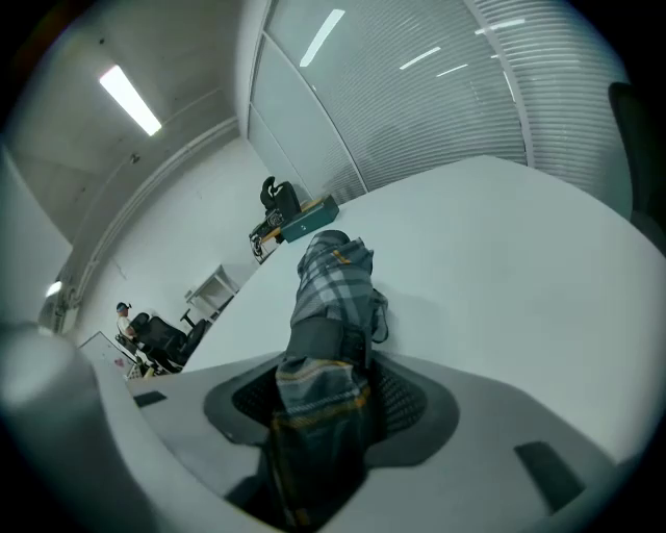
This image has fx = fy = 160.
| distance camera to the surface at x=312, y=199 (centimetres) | 206 |
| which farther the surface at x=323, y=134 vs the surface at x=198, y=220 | surface at x=198, y=220 |
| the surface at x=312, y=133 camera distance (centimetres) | 115 |
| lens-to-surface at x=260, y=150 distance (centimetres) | 213 |
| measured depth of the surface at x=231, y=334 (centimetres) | 34 |
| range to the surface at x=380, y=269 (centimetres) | 24 |
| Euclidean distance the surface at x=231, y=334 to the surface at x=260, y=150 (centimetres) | 295 |
